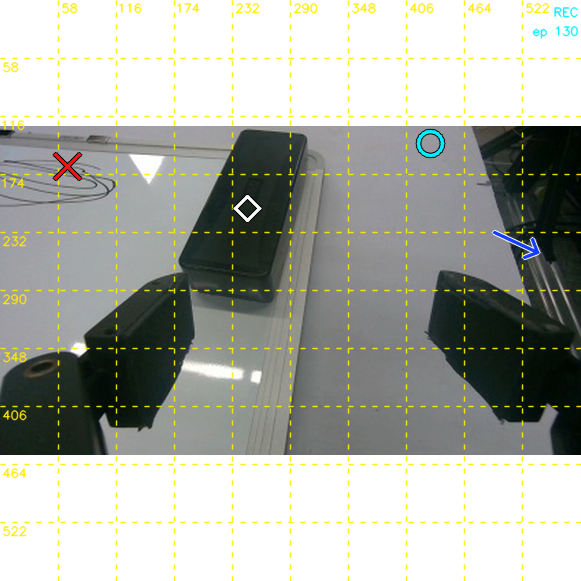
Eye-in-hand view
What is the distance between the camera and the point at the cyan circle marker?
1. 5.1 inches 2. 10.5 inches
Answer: 2. 10.5 inches
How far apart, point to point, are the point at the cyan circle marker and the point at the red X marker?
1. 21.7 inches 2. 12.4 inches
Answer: 2. 12.4 inches
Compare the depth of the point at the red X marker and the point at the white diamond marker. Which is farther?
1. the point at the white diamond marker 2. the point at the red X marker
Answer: 2. the point at the red X marker
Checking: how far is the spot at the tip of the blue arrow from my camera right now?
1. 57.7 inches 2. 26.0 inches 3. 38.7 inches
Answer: 3. 38.7 inches
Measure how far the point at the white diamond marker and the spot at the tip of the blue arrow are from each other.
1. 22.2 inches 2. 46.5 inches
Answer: 2. 46.5 inches
